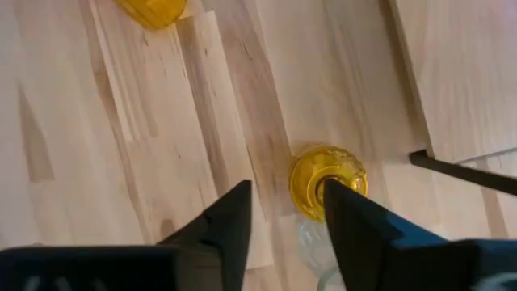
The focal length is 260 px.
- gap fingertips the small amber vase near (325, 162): 8.2 cm
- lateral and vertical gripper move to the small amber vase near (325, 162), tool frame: right by 3.3 cm / down by 2.0 cm
